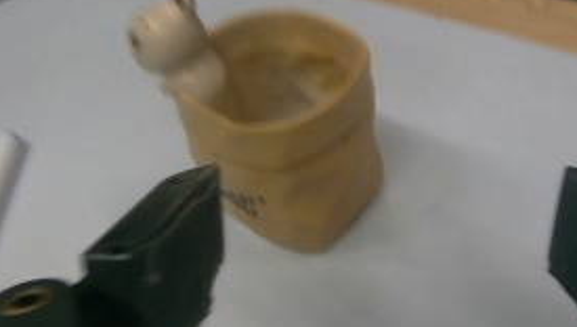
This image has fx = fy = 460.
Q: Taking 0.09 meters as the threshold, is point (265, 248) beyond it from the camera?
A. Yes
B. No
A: A. Yes
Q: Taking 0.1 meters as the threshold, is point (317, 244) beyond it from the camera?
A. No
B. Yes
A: B. Yes
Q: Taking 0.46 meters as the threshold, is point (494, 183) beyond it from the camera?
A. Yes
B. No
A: B. No
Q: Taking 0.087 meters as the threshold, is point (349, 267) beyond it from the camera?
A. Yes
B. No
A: A. Yes
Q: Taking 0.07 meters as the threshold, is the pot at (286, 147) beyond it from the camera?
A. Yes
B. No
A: A. Yes
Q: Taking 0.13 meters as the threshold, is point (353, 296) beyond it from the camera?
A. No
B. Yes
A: B. Yes
